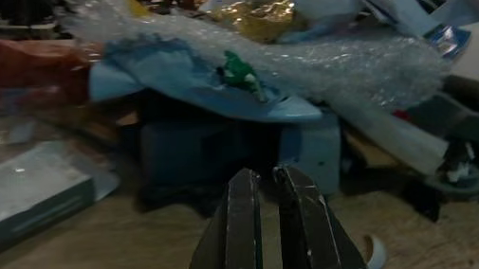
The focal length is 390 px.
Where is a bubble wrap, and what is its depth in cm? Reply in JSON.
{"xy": [383, 68], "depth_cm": 32.5}
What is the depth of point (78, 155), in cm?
34.0
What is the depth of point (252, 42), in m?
0.323
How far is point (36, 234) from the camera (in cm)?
27.8
